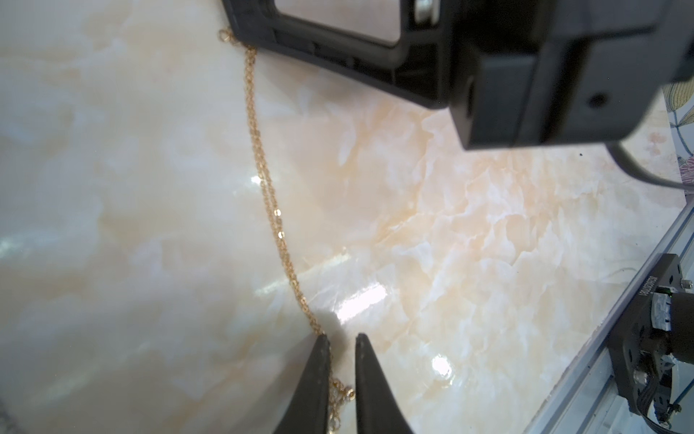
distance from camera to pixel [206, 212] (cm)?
around 8.4 cm
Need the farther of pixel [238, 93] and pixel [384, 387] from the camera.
pixel [238, 93]
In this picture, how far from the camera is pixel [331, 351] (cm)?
around 10.0 cm
